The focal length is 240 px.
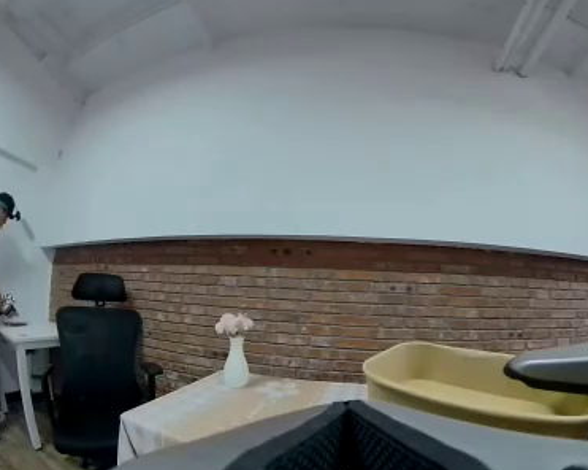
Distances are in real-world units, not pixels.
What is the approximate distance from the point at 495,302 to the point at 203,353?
67.54 inches

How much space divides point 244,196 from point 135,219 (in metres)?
0.81

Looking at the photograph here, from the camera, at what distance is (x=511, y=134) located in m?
1.07

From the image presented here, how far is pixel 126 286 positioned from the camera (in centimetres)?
160.6

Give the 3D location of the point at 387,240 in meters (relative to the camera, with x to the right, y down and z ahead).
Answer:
(0.453, 0.017, 1.115)

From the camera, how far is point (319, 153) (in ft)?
4.24

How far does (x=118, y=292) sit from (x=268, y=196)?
1.19 metres

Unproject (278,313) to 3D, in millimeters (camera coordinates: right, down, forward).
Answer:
(-94, 420, 1256)

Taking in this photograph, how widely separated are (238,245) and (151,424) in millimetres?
1030

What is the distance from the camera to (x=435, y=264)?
1.13 m

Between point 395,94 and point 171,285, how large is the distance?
179.3cm

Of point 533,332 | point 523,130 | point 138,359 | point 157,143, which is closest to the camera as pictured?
point 533,332

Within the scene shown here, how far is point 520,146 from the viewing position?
1.04 meters

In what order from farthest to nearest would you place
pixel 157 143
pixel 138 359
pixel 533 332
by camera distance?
pixel 157 143 → pixel 138 359 → pixel 533 332

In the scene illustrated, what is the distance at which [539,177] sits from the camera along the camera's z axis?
3.165 ft

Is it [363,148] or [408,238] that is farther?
[363,148]

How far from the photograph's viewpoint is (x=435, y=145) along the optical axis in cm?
115.5

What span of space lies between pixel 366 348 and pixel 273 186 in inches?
38.70

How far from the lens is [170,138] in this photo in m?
1.62

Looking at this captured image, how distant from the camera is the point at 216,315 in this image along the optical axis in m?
1.35

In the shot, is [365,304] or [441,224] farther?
[365,304]

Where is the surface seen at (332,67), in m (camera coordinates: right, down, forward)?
(0.204, -1.105, 1.460)

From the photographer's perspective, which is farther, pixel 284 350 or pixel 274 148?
pixel 274 148
